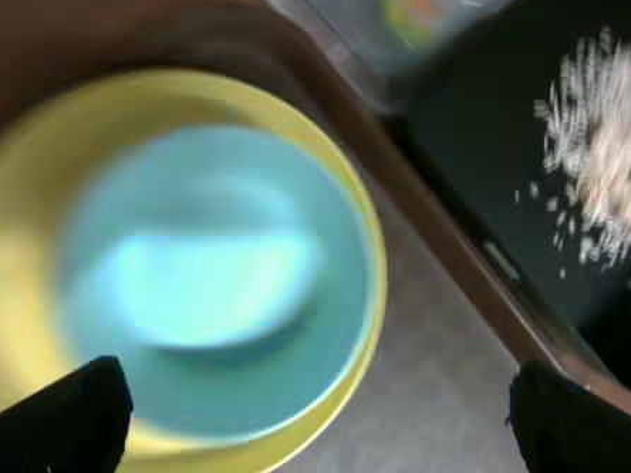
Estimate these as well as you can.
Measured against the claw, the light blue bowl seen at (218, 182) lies left.
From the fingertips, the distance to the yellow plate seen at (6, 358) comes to 0.17 meters.
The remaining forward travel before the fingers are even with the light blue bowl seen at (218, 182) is 0.14 meters.
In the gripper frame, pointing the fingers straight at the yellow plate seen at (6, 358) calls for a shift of 0.13 meters left and 0.07 meters down.
